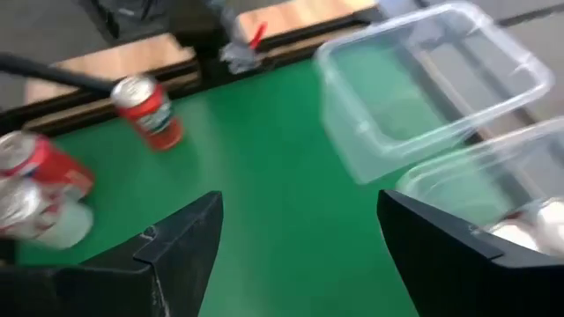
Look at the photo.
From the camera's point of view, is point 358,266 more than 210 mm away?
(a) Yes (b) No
(a)
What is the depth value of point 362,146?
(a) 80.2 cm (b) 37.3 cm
(b)
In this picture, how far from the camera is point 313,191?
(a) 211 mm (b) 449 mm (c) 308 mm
(b)
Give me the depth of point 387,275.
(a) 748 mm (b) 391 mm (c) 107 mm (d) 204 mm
(b)
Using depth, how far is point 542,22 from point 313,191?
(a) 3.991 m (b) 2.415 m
(b)
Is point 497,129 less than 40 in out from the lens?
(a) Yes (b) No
(a)
